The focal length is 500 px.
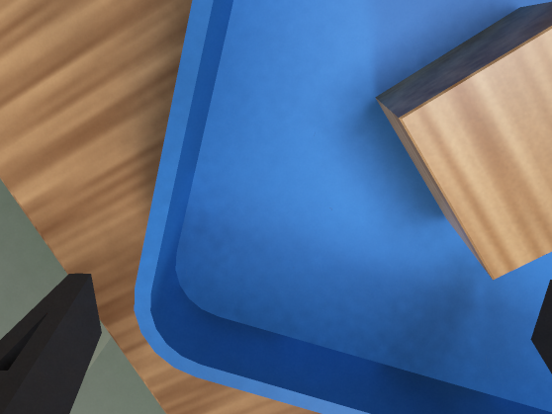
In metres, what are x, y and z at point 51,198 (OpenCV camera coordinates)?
(-0.060, -0.002, 0.132)

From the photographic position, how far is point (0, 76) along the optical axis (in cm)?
12.3

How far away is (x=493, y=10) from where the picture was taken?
0.355 feet

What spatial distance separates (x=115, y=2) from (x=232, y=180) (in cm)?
5.0

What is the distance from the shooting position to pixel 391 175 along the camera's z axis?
121 mm

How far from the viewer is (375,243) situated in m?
0.126

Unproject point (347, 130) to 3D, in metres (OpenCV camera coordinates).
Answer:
(0.017, -0.018, 0.118)

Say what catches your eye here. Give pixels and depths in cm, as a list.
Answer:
- tray (337, 207): 12.4 cm
- cube (517, 130): 8.2 cm

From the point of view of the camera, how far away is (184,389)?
0.148 m

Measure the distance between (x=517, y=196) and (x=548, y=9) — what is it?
3.3 centimetres

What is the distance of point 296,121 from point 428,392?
0.077 meters

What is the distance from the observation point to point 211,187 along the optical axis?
125 mm

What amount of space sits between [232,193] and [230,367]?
0.042 meters

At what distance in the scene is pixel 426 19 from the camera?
0.360 ft

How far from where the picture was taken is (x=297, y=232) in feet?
0.416
